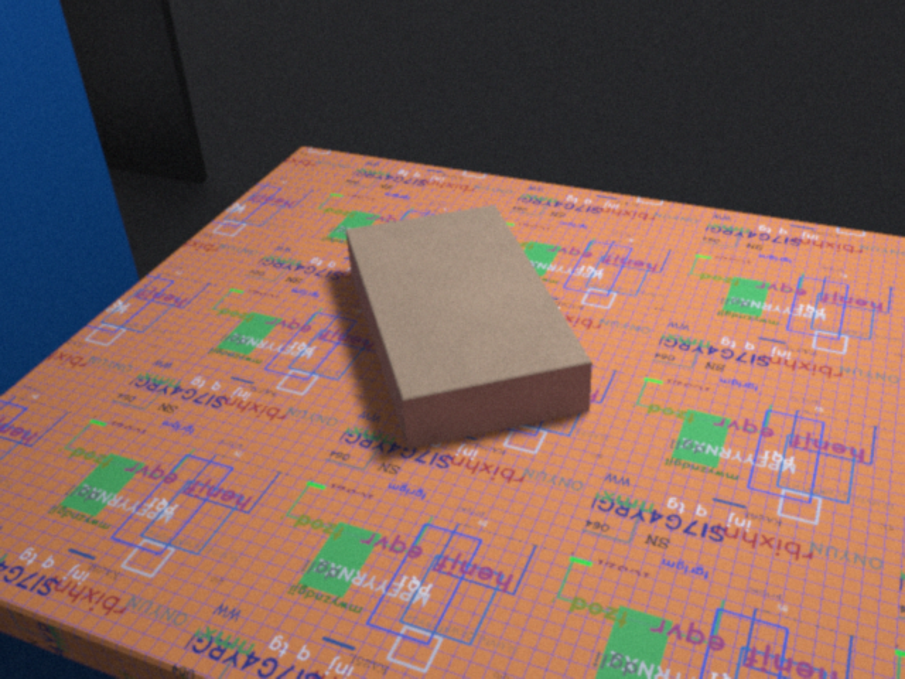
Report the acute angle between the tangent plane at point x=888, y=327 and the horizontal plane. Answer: 0°
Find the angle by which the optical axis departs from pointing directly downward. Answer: 53°
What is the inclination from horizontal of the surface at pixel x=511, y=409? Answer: 90°
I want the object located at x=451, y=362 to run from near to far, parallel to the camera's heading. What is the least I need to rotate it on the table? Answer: 12°
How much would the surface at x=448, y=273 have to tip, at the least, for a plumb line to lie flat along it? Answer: 90°
